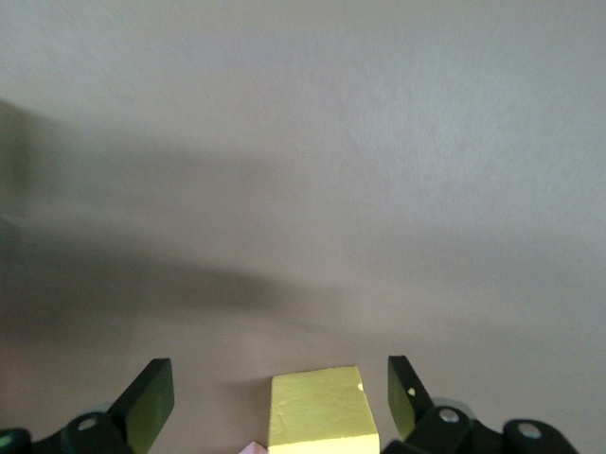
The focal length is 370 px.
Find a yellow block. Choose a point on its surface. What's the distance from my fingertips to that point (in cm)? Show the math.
Where the fingertips would meet: pixel (281, 361), depth ~ 16.4 cm
Yellow block: pixel (320, 410), depth ~ 21.3 cm
Forward = object depth - fingertip depth = 21.3 - 16.4 = 4.9 cm
Right of the fingertips ~ 2.0 cm
Down from the fingertips ~ 4.7 cm
Distance = sqrt(forward**2 + right**2 + down**2) = sqrt(4.9**2 + 2.0**2 + 4.7**2) = 7.1 cm
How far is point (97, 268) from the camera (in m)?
0.226
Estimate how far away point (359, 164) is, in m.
0.221
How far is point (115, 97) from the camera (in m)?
0.205
